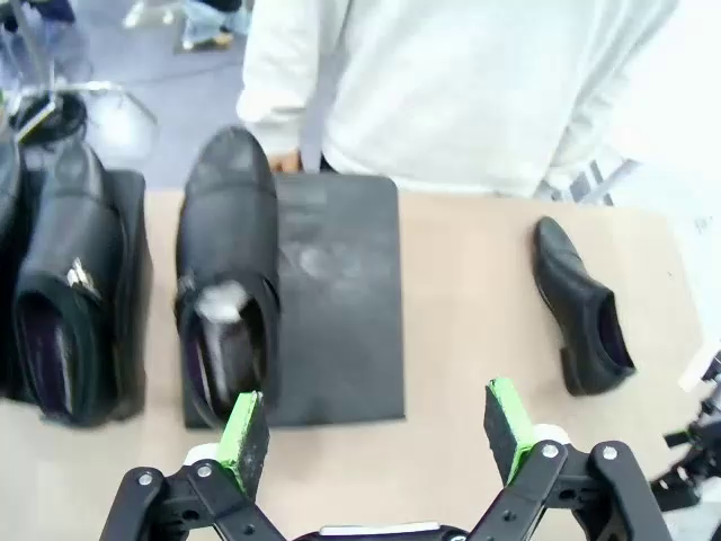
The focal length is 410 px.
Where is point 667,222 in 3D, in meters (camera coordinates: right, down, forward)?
(0.650, -0.107, 0.682)

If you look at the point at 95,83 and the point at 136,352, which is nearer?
the point at 136,352

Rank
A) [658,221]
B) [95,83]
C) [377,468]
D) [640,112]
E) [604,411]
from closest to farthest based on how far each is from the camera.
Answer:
[377,468]
[604,411]
[640,112]
[658,221]
[95,83]

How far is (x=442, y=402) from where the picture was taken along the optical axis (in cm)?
45.3

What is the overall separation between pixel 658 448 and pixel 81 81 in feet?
7.75

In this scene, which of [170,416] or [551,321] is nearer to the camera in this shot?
[170,416]

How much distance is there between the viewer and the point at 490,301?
51.4cm

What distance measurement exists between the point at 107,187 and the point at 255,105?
203 mm

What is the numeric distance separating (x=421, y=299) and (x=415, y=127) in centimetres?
20.9

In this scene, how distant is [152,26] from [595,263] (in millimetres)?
2220

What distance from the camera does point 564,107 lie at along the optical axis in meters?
0.46

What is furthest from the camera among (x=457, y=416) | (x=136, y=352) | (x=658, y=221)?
(x=658, y=221)

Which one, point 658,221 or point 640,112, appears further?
point 658,221

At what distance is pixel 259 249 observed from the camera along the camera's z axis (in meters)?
0.29

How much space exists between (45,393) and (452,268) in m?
0.47

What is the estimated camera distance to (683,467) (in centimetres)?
27.1

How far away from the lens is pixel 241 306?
294 millimetres

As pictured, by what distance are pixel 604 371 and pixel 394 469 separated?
0.28 metres

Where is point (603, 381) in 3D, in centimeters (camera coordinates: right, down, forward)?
(30.8, 13.7, 43.9)

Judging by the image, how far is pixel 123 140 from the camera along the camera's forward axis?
1402mm

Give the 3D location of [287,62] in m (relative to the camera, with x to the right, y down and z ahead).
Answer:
(-0.080, -0.235, 0.408)

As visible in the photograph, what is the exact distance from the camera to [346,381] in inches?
14.65

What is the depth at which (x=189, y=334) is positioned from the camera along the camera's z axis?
11.41 inches
